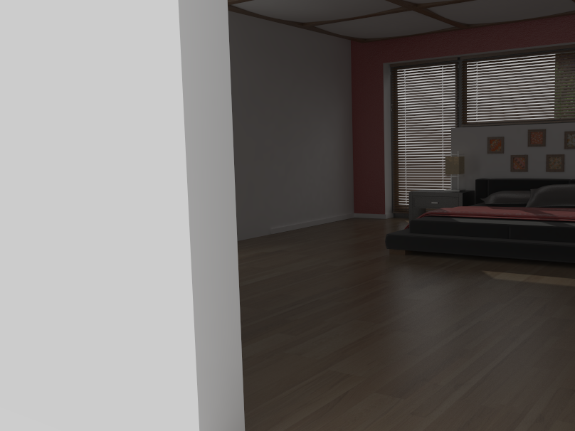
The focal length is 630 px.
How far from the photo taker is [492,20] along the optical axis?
274 inches

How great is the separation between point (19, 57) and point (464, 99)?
6.69m

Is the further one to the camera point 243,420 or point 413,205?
point 413,205

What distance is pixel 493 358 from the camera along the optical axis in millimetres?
2869

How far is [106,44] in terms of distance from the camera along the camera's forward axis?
6.35 ft

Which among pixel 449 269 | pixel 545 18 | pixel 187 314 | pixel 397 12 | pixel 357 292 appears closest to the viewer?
pixel 187 314

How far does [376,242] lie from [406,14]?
2.44 meters

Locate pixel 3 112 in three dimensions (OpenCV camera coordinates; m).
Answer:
(-1.02, -0.37, 2.31)

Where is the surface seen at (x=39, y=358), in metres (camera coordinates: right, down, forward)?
(-0.90, 0.52, 2.34)

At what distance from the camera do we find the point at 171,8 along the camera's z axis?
1758 mm

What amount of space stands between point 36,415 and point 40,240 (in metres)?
0.68

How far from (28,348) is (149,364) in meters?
0.67

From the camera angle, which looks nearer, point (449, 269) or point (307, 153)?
point (449, 269)

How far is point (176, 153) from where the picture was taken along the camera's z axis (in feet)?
5.92

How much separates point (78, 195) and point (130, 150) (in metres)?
0.31

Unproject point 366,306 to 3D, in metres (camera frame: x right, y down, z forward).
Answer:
(0.49, 0.57, 3.90)

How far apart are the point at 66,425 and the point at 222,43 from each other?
1449mm

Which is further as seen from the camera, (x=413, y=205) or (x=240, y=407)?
(x=413, y=205)

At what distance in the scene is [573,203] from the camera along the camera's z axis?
6264 millimetres

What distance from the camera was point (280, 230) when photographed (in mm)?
7549

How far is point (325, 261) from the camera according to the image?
5.53 meters

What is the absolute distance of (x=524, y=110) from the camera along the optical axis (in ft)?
24.8

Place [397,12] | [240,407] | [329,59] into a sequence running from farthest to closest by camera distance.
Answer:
[329,59]
[397,12]
[240,407]
